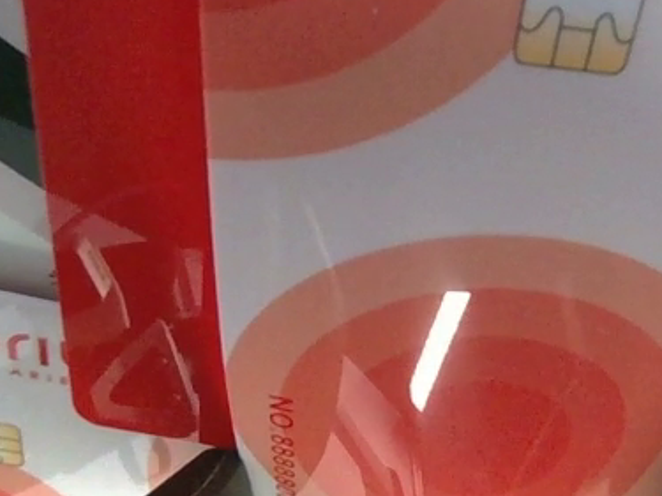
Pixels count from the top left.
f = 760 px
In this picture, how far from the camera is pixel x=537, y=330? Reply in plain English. About 0.069 m.
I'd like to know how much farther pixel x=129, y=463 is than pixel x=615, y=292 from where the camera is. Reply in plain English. About 0.030 m further away.
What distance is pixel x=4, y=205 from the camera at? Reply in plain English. Around 0.073 m.
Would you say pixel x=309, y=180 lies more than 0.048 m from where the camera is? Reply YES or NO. YES.
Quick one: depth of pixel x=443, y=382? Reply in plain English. Close to 0.075 m.
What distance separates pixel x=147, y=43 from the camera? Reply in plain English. Roughly 0.059 m from the viewpoint.
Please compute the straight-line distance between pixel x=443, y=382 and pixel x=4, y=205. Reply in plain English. 0.044 m
